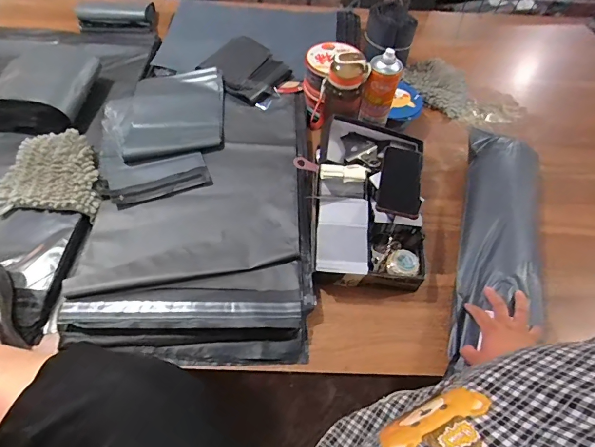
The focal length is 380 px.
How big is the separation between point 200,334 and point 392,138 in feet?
1.813

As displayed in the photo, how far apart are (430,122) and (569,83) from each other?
40.2 cm

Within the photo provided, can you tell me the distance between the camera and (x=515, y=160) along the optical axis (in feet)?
2.844

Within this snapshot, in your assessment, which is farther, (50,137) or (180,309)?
(50,137)

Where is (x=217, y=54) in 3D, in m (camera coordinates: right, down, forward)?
(-0.230, -0.483, 1.094)

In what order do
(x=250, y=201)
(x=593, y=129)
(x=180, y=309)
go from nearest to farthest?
(x=180, y=309) → (x=250, y=201) → (x=593, y=129)

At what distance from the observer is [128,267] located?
70.7cm

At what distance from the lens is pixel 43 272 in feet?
2.314

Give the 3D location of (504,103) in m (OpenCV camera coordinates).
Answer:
(0.545, -0.315, 1.005)

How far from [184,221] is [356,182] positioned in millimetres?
353

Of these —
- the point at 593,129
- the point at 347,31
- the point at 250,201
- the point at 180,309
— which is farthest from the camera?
the point at 347,31

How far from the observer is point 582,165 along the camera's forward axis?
90.8 cm

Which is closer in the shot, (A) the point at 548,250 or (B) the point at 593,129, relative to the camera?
(A) the point at 548,250

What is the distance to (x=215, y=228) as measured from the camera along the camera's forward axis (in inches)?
30.32

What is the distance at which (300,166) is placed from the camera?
83.3 centimetres

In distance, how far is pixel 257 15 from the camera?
1266 millimetres

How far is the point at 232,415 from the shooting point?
1.155 meters

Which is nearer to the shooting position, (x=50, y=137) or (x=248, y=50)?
(x=50, y=137)

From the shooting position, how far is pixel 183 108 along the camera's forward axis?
3.223 feet

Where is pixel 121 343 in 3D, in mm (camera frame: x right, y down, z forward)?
(-303, 207, 657)

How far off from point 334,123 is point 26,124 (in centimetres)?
72.6

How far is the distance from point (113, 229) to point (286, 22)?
925 millimetres

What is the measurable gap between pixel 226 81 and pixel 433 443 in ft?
3.312
